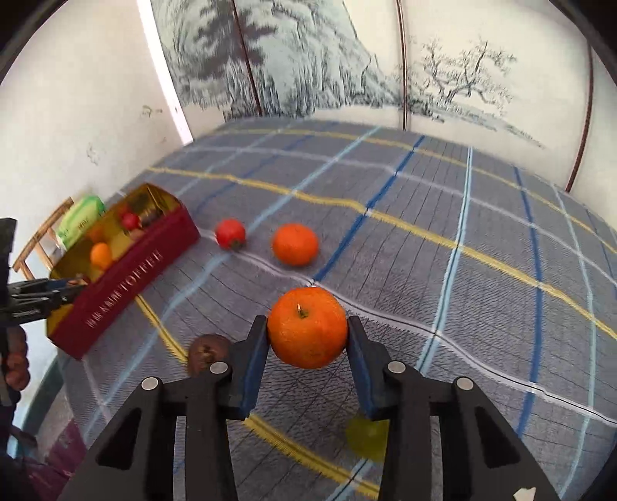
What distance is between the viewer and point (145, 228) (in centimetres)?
28.2

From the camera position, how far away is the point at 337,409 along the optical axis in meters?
0.127

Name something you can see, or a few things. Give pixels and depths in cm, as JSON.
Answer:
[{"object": "tangerine", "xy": [307, 332], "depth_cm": 10.1}, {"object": "red tomato", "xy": [230, 233], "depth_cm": 22.4}, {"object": "small green fruit", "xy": [366, 439], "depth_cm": 9.4}, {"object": "brown chestnut", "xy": [206, 352], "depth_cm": 14.1}, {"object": "plaid tablecloth", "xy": [443, 216], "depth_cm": 23.3}]

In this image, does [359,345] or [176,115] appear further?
[176,115]

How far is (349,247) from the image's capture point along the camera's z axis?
218 millimetres

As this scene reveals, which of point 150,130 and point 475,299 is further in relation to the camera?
point 150,130

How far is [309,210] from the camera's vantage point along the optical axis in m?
0.266

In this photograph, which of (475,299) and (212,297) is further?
(212,297)

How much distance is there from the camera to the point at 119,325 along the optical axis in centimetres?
19.1

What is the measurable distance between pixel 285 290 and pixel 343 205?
0.412 feet

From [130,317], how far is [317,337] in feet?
0.710

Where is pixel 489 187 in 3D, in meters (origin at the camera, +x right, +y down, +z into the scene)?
(0.275, -0.111, 0.266)

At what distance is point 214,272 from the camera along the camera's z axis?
0.221 metres

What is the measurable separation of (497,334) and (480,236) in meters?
0.115

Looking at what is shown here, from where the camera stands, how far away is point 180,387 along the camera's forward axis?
0.223 ft

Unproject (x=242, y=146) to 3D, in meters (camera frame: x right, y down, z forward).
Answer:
(-0.140, -0.251, 0.461)

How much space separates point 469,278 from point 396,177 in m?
0.178

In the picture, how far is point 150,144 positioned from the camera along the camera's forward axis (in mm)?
872
